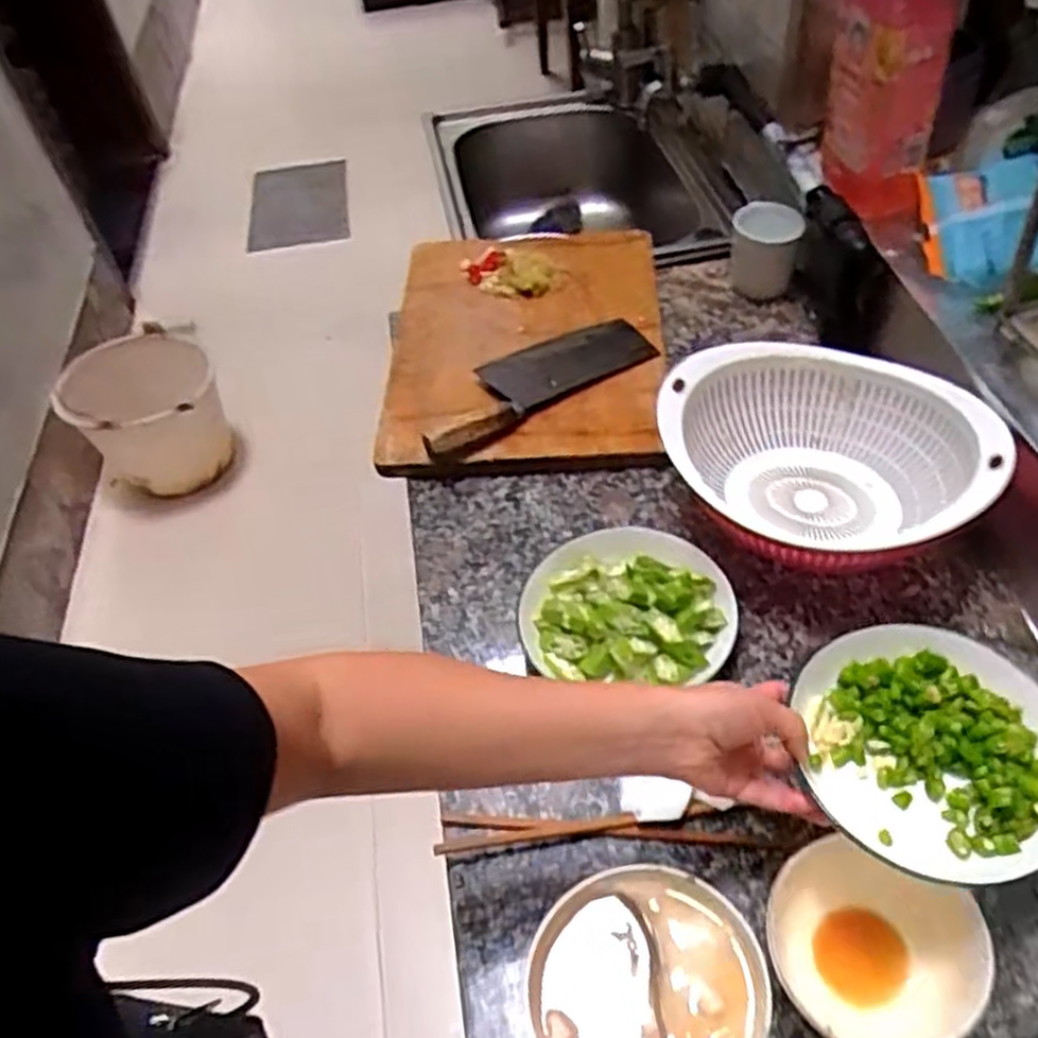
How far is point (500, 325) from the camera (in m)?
0.931
